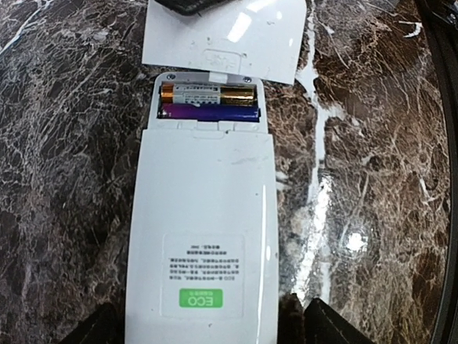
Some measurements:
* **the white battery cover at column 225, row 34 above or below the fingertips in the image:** above
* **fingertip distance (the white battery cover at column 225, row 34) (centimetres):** 10.2
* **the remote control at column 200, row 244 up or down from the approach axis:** up
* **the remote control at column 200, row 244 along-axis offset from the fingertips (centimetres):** 1.2
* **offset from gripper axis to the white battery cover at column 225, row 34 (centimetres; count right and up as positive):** 0.4, 9.7
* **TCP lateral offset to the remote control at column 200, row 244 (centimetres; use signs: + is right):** -0.5
